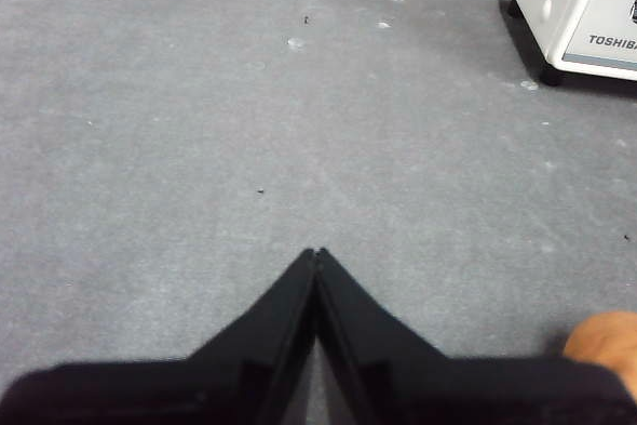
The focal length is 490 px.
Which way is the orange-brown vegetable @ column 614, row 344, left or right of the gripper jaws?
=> right
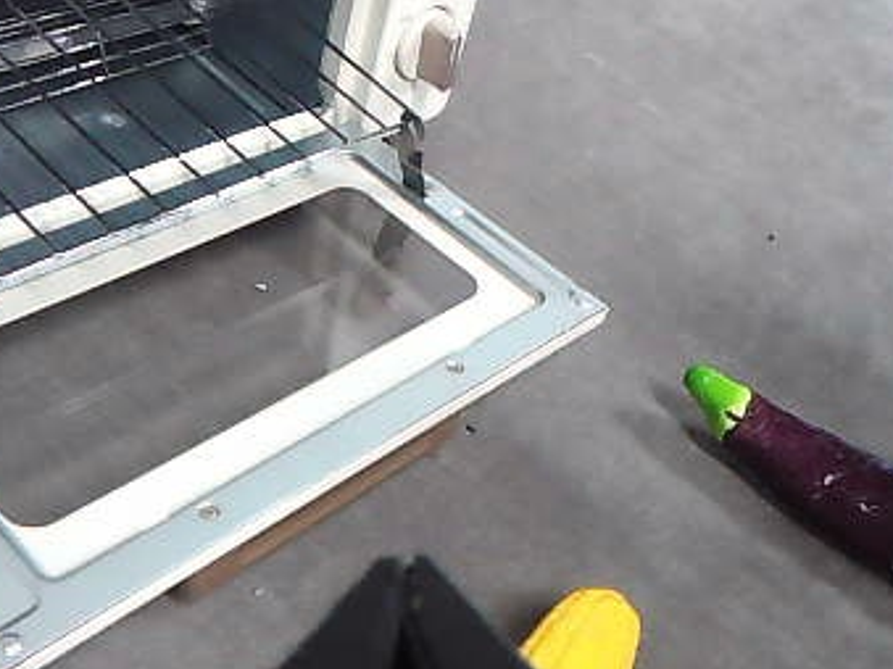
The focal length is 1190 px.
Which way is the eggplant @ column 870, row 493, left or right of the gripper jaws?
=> right
